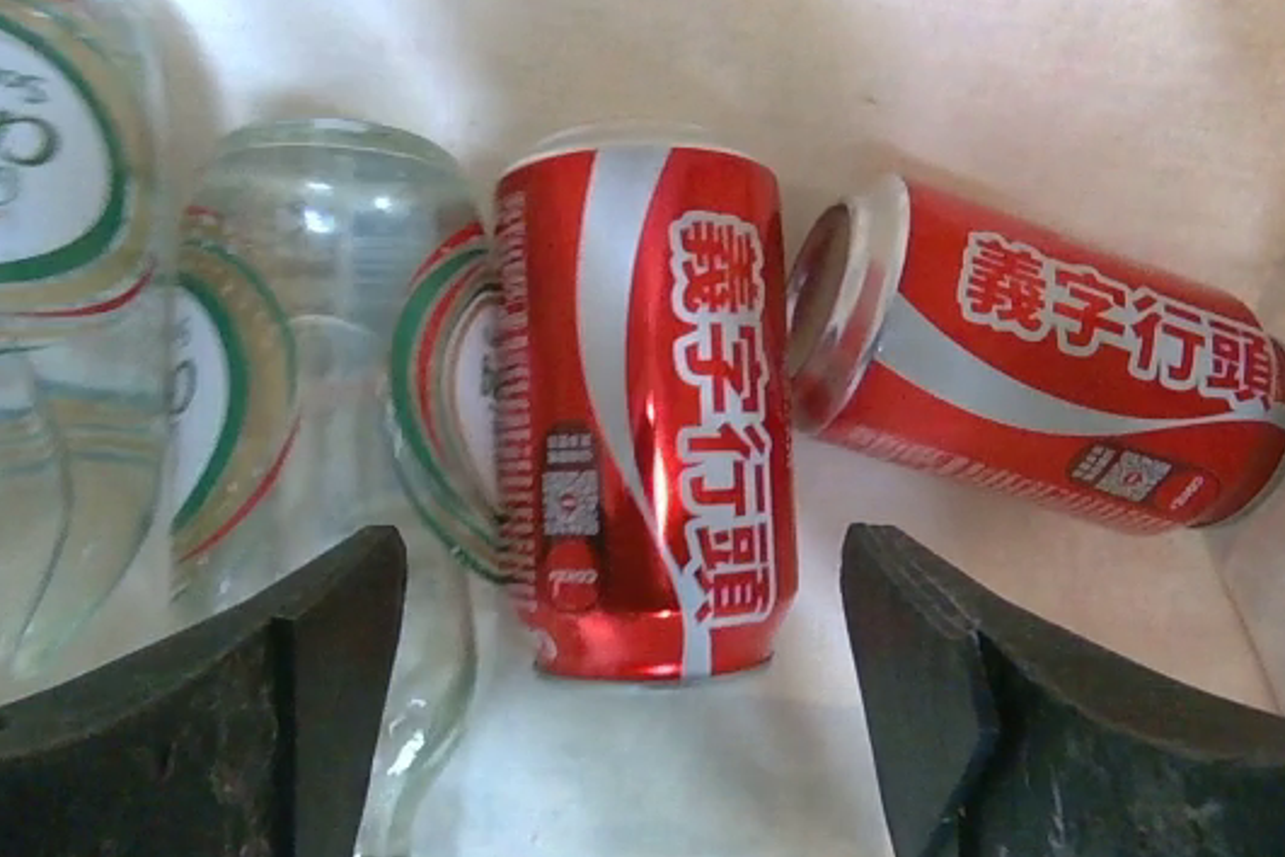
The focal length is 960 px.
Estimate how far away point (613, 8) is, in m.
0.242
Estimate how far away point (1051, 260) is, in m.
0.205
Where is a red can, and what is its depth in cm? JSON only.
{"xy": [978, 347], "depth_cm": 19.8}
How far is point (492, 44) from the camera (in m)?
0.238
